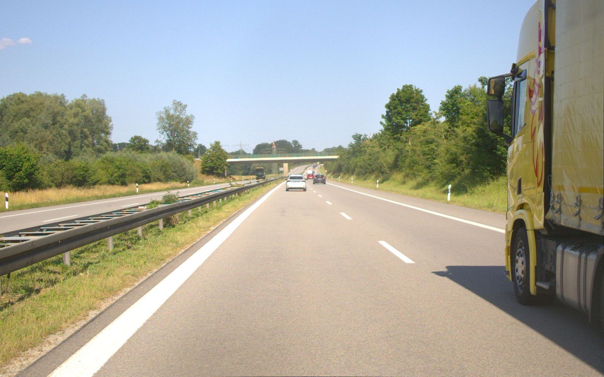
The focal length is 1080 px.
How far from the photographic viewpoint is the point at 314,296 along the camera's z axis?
13363 mm

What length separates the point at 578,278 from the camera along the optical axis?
10.5 metres

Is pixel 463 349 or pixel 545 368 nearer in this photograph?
pixel 545 368

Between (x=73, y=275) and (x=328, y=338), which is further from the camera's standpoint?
(x=73, y=275)

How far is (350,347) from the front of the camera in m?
9.37

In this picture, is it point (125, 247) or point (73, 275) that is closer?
point (73, 275)

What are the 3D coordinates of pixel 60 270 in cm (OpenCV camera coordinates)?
(-352, 126, 1585)

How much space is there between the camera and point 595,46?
1003 cm

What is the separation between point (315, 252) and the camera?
20.1 m

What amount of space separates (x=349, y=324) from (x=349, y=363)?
232cm

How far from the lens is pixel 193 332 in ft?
33.3

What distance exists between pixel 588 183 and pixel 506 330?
5.37 ft

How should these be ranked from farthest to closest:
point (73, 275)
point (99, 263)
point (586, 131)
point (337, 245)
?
point (337, 245) > point (99, 263) > point (73, 275) > point (586, 131)

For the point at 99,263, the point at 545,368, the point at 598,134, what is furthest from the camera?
the point at 99,263

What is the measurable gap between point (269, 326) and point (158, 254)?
8.91 meters

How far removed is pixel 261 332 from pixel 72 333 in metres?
1.77

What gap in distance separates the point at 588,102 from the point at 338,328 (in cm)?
324

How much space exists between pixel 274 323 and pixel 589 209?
3351 mm

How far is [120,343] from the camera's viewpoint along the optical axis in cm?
956

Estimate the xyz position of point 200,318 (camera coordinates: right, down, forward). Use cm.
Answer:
(-103, 138, 1117)

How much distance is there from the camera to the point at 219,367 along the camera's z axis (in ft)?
27.5

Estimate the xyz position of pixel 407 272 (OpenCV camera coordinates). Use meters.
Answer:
(1.65, 1.34, 16.52)

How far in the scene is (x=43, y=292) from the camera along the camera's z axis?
13.0 m
